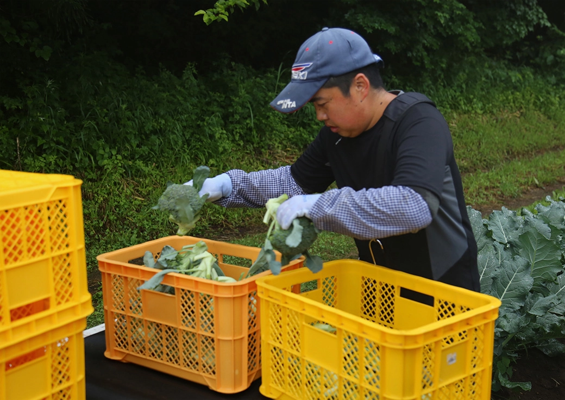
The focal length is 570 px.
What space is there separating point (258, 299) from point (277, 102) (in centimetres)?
73

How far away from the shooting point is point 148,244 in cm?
251

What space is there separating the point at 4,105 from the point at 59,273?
4438 mm

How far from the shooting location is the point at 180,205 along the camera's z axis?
224 centimetres

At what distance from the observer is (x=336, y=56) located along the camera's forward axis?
2039mm

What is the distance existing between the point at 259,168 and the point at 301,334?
510 cm

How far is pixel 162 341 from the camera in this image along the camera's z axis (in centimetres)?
215

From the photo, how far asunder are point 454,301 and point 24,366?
4.45 feet

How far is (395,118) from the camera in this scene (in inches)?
84.6

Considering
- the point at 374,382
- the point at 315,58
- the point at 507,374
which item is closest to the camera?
the point at 374,382

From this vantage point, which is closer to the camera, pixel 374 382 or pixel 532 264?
pixel 374 382

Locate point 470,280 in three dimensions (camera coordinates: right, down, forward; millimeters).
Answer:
(762, 326, 2309)

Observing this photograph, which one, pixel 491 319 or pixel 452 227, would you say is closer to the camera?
pixel 491 319

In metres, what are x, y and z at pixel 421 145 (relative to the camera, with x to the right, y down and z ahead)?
(0.47, -0.18, 1.92)

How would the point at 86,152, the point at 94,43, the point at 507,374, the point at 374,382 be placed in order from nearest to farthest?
the point at 374,382, the point at 507,374, the point at 86,152, the point at 94,43

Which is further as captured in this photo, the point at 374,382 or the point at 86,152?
the point at 86,152

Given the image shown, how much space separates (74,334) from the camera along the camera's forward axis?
1.76 meters

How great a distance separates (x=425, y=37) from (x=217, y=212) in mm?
4828

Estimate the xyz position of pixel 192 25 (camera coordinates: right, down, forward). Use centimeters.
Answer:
(-128, -246, 805)

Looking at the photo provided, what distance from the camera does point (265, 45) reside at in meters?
8.79

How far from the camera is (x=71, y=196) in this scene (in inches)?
66.7

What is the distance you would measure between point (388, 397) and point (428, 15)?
7.94 m

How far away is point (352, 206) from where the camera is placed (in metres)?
1.77
